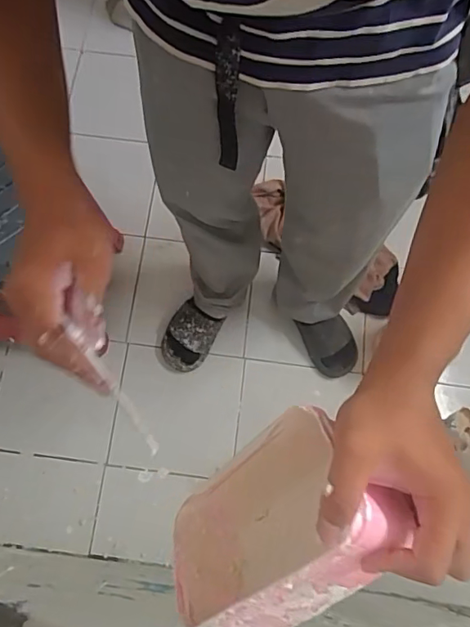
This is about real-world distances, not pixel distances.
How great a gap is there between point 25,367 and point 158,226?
51.6cm

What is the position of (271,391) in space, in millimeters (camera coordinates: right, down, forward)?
(88, 196, 1276)

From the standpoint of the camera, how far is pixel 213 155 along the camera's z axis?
68.4cm

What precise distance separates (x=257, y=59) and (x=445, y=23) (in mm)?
188

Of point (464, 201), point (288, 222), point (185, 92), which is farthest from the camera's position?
point (288, 222)

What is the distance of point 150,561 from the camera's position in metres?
1.13

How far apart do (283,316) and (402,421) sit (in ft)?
3.27

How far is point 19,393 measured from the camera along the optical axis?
1.23 m

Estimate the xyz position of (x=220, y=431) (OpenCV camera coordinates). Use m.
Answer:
(-0.038, 0.286, 1.234)

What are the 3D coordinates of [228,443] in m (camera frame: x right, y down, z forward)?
(-0.018, 0.314, 1.226)

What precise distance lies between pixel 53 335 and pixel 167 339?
35.91 inches

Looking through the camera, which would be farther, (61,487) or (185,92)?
(61,487)

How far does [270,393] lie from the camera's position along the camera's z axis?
4.180 ft

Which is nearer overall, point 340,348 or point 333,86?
point 333,86

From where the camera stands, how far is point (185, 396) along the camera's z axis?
4.114 feet

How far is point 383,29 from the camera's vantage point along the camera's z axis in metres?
0.52

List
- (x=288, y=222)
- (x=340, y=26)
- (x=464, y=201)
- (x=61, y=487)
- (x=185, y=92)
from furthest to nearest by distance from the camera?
(x=61, y=487)
(x=288, y=222)
(x=185, y=92)
(x=340, y=26)
(x=464, y=201)

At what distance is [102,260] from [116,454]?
91.6 centimetres

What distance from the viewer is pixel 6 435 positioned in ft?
3.90

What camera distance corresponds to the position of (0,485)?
1138mm

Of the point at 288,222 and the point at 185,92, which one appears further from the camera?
the point at 288,222

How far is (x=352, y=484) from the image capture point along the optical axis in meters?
0.30

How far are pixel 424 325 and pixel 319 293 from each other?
730 millimetres
